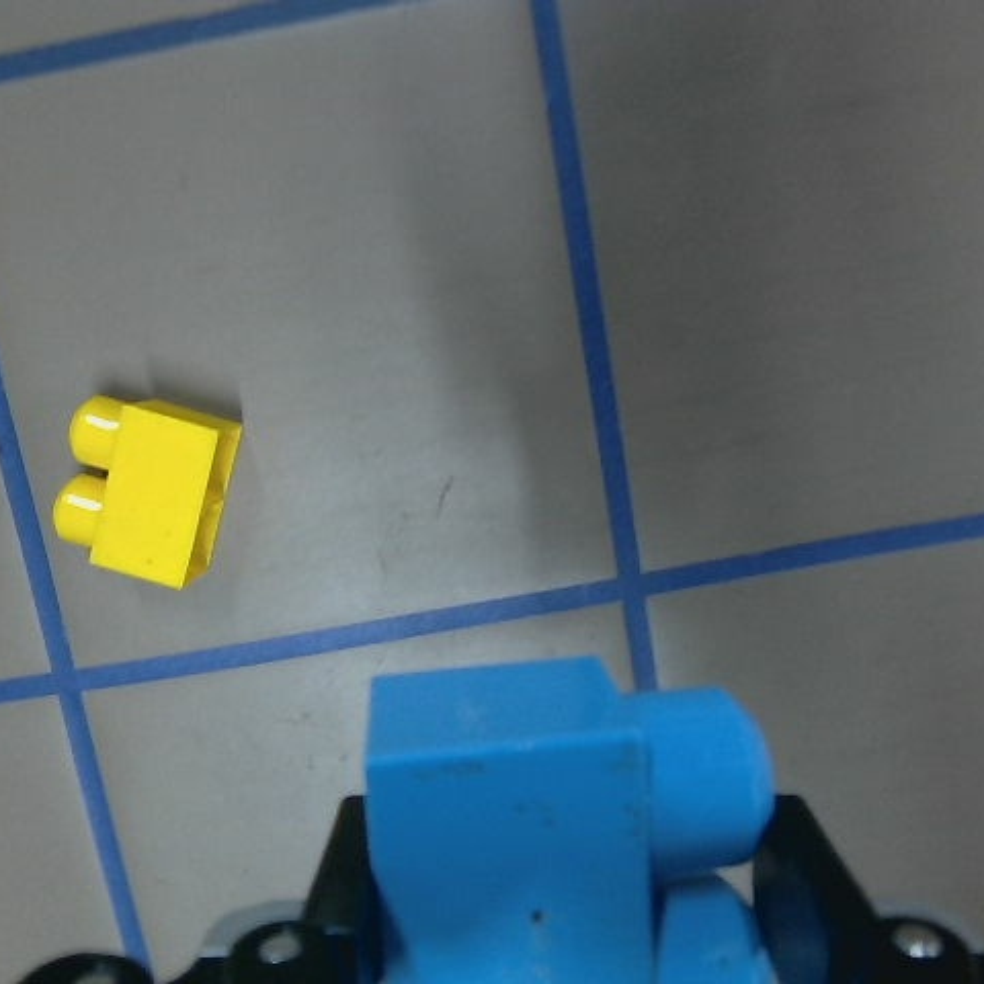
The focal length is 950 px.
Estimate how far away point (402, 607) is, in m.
0.401
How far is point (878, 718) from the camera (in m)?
0.410
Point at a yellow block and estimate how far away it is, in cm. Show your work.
Location: (148, 517)
Edge pixels: (121, 573), (162, 401)
Size in the image = √((162 - 121)² + (573 - 401)²) = 177 px
Real size ≈ 7.0 cm
Distance from the camera = focal length · real size / size in the image = 950 · 7.0 / 177 = 37.6 cm
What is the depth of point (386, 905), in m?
0.126
